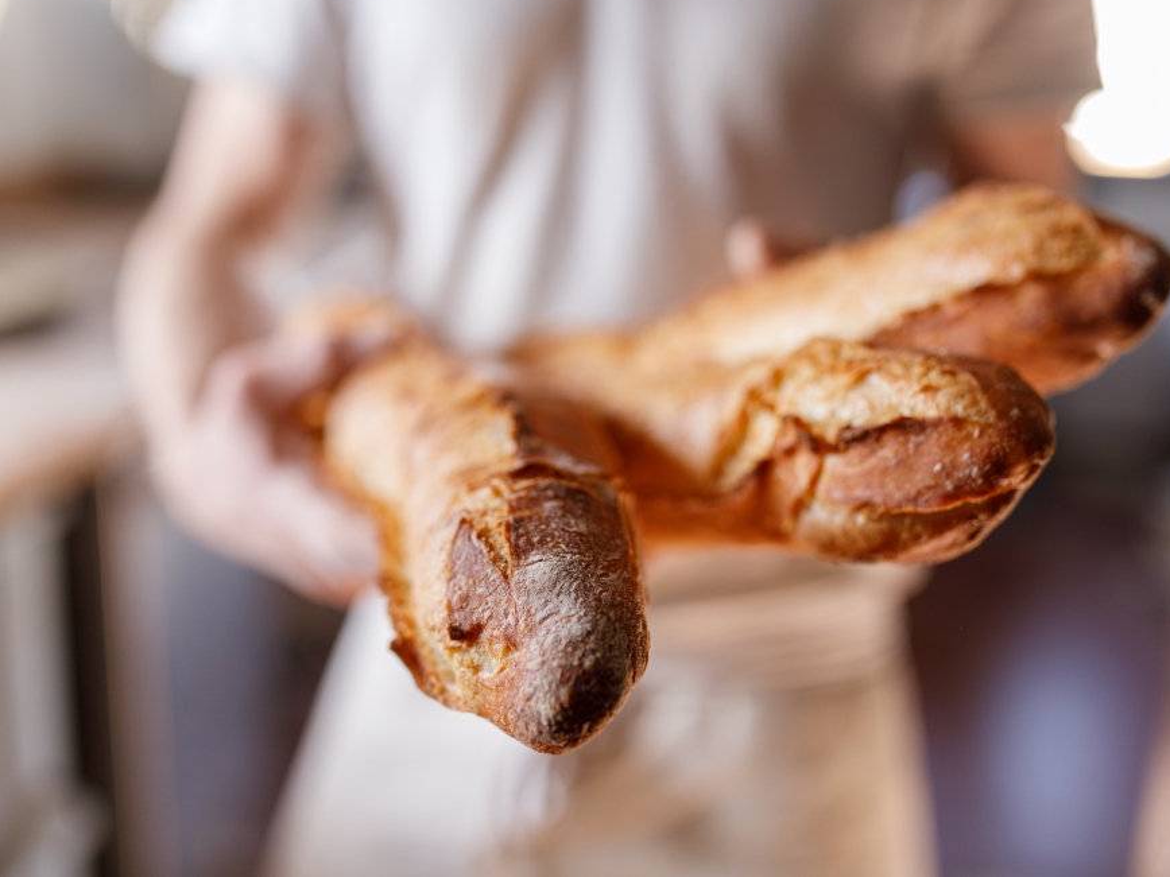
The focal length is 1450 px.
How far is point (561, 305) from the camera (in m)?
0.825
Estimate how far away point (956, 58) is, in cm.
78.4
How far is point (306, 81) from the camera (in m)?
0.802
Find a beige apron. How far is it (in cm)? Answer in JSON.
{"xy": [665, 772], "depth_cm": 82.5}
